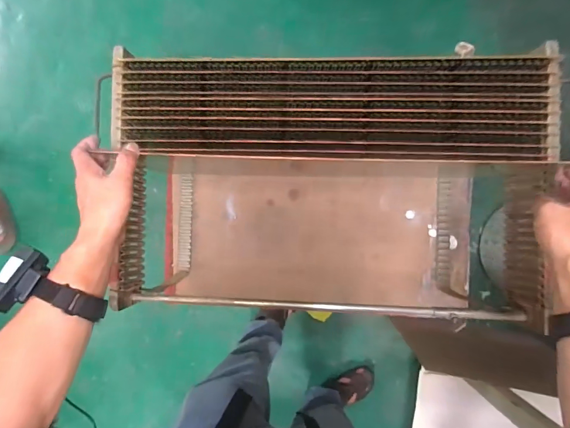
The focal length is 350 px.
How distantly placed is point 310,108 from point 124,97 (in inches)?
11.10

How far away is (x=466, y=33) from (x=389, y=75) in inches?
36.58

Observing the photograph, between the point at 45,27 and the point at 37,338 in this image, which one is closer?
the point at 37,338

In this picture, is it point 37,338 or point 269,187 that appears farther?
point 269,187

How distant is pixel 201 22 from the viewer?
1.253m

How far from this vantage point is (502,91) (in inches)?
20.19

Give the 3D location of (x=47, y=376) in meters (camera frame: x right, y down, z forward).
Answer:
(-0.231, 0.157, 0.306)

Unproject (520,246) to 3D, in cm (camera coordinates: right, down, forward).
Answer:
(36.8, 5.4, 58.6)

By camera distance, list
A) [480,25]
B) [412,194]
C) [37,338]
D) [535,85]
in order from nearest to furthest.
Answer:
[37,338] → [535,85] → [412,194] → [480,25]

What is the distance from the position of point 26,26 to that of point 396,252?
5.377 feet

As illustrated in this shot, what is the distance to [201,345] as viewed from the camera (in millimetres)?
1237

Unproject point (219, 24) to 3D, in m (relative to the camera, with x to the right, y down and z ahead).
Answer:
(-0.235, -0.662, 1.239)

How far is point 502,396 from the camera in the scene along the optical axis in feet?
2.595

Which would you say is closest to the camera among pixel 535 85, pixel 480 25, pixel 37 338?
pixel 37 338

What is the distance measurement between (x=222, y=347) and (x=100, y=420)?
579mm

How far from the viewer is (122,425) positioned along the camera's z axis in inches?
49.26

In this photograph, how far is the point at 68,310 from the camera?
0.332 metres

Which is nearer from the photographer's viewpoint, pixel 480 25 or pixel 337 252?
pixel 337 252

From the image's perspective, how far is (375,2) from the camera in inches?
47.44

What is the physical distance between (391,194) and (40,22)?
152.7 centimetres

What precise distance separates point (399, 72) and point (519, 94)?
0.530 feet

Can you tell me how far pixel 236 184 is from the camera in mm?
747

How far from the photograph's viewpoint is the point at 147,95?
51.3 centimetres
